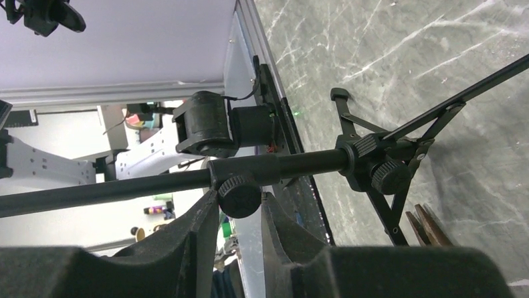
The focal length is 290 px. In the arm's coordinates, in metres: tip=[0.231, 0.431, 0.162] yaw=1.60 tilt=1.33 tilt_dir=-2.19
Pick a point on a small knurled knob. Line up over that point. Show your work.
Small knurled knob: pixel (392, 174)
Going straight down, the gripper lands at: (376, 180)
Error right in the picture ≈ 0.006 m
Error up in the picture ≈ 0.005 m
Picture right, in the arm's axes = (cos(yaw), sin(yaw)) = (cos(1.60), sin(1.60)) = (-0.029, 1.000)
Picture up, in the arm's axes = (-sin(yaw), cos(yaw)) = (-1.000, -0.029)
Move = error right * picture right + error up * picture up = 0.006 * (-0.029, 1.000) + 0.005 * (-1.000, -0.029) = (-0.005, 0.006) m
Target = tip + move = (0.231, 0.431) + (-0.005, 0.006) = (0.226, 0.437) m
Distance to move = sqrt((-0.005)^2 + 0.006^2) = 0.008 m
Lined up before the move (within 0.02 m)? 0.008 < 0.02, so yes
